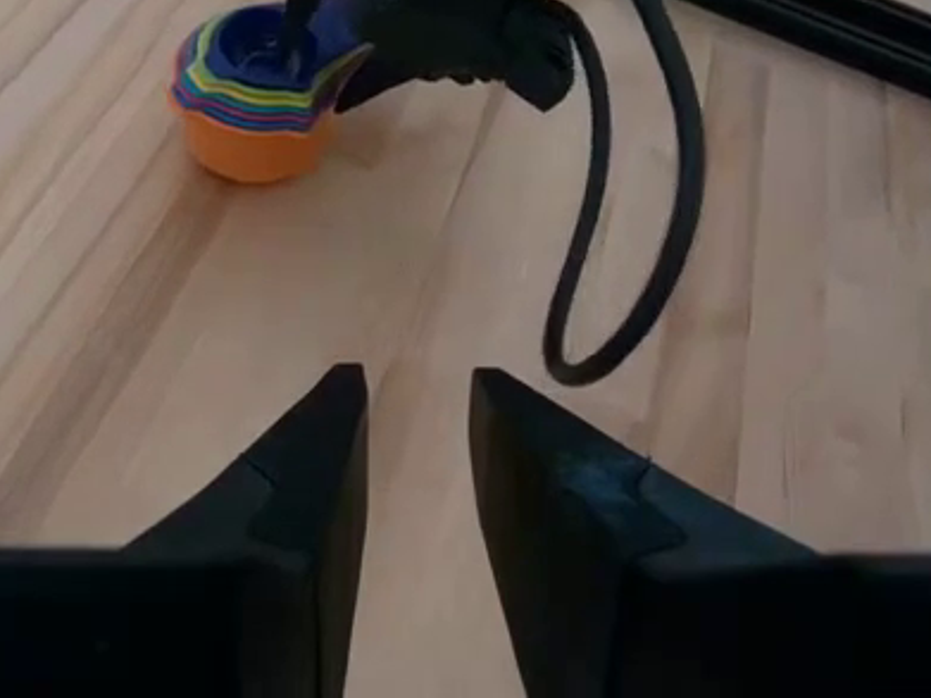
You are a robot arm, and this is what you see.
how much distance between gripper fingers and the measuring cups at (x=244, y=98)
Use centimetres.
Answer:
29.1 centimeters
